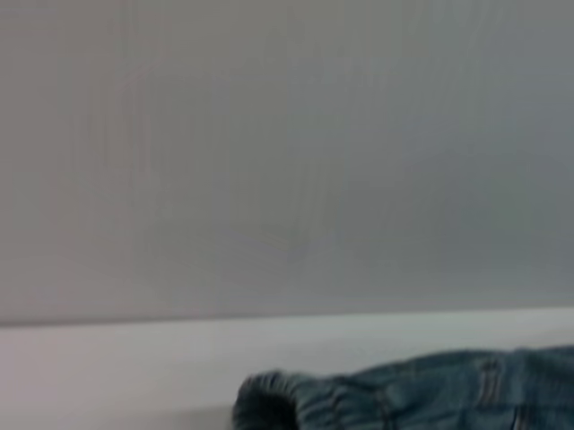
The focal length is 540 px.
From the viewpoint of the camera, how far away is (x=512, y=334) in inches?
14.50

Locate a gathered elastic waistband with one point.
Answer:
(395, 394)

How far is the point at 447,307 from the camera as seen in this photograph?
38.2 cm

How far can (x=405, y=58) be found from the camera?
26.1cm

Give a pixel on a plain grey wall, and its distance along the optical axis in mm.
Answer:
(287, 153), 288 mm

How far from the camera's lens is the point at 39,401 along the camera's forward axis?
304 mm

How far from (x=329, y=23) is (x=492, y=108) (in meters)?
0.103

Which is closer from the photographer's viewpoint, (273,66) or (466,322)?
(273,66)

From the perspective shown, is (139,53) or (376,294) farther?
(376,294)

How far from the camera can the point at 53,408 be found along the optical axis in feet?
0.989

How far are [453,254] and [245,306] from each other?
0.139m

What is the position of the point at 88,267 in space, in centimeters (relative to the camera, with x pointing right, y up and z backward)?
(-11.4, -3.0, -32.5)

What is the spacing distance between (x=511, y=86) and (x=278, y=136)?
0.396 feet

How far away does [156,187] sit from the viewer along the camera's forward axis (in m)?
0.293

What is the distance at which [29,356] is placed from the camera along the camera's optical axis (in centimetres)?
33.0

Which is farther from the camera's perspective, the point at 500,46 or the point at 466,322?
the point at 466,322

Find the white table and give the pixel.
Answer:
(117, 372)

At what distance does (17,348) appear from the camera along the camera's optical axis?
0.334 meters

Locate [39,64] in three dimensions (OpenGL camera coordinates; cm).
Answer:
(-10.7, 6.8, -24.6)

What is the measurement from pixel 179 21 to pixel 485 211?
0.692 ft
